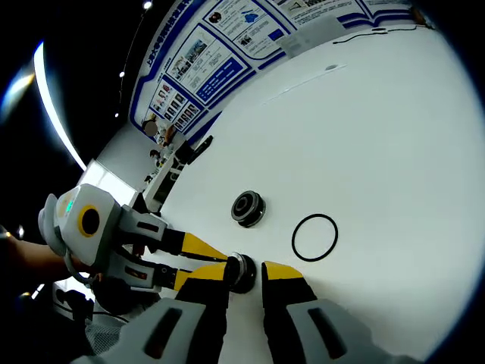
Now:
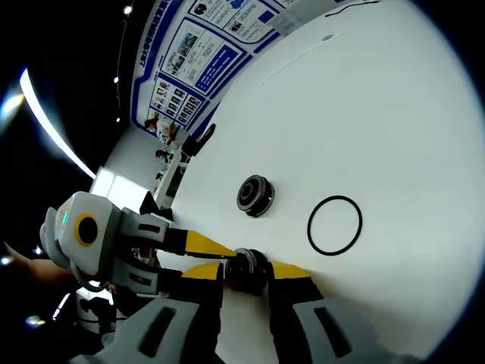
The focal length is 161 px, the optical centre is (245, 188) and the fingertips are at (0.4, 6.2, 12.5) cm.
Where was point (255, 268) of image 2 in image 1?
[245, 271]
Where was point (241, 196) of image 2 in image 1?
[235, 208]
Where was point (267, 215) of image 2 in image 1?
[257, 226]
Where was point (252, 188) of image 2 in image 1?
[247, 202]
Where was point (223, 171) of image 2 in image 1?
[218, 182]
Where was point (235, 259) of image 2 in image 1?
[229, 262]
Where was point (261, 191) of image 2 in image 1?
[254, 205]
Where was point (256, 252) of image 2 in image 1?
[247, 257]
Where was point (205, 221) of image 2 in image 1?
[196, 227]
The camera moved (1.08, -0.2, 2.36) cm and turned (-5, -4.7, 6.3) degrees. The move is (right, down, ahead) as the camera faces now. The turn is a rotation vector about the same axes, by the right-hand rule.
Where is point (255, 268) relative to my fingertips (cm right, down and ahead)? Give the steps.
Same point in image 1: (245, 271)
Lens distortion: too large to triangulate
Depth by eye ≈ 11.9 cm
Right of the camera ≈ 0.8 cm
Down from the camera ≈ 6.5 cm
From the fingertips = (right, down, depth) - fingertips = (0.8, 6.5, 11.9) - (0.4, 6.2, 12.5) = (0.4, 0.3, -0.6) cm
Between the fingers? yes
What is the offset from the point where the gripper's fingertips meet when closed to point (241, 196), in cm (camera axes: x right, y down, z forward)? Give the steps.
Same point in image 1: (235, 208)
Lens distortion: small
With the camera's turn undone = (235, 208) rotated by (5, 4.7, -6.3) degrees = (250, 194)
Parallax in x = 250 - 241 = 9 px, too small to triangulate
Depth by eye ≈ 17.3 cm
Right of the camera = (x - centre x) * depth / focal length = (241 - 245) * 17.3 / 161 = -0.4 cm
Down from the camera = (y - centre y) * depth / focal length = (196 - 188) * 17.3 / 161 = 0.9 cm
From the fingertips = (right, down, depth) - fingertips = (-0.4, 0.9, 17.3) - (0.4, 6.2, 12.5) = (-0.8, -5.3, 4.8) cm
Between the fingers? no
